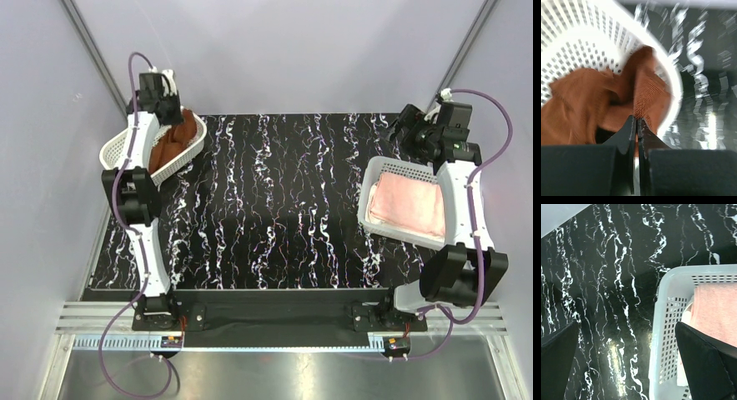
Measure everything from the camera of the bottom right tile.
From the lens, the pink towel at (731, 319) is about 30.1 cm away.
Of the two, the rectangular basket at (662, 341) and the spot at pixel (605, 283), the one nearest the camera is the rectangular basket at (662, 341).
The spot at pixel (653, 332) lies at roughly 30.2 cm from the camera.
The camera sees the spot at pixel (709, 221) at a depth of 36.4 cm.
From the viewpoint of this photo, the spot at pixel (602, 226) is 49.0 cm away.
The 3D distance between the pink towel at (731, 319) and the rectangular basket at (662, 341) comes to 12.5 cm.
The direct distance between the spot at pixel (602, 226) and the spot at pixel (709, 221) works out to 29.0 cm.
